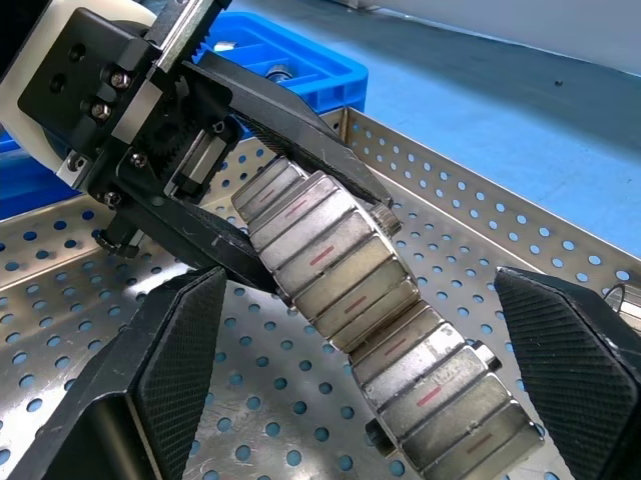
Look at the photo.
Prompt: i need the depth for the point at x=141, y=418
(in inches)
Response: 2.3 in

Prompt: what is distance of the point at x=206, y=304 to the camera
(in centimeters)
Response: 8.6 cm

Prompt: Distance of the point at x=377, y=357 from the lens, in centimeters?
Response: 9.8 cm

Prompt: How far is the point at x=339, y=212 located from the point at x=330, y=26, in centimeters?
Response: 62.3 cm

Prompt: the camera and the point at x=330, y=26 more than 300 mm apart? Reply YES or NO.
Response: YES

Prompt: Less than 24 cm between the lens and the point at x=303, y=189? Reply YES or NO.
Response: YES

